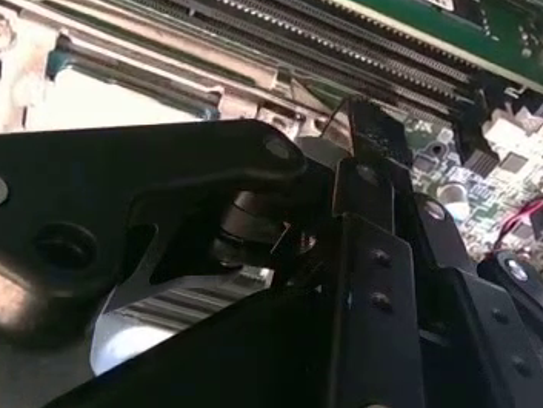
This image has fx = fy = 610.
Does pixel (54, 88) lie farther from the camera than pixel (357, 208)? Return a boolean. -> true
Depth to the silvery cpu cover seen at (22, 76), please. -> around 15.3 centimeters
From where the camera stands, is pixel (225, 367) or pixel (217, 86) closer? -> pixel (225, 367)
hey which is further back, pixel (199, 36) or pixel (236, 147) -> pixel (199, 36)
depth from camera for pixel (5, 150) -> around 8.2 centimeters
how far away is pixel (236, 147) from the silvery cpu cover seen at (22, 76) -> around 7.4 centimeters
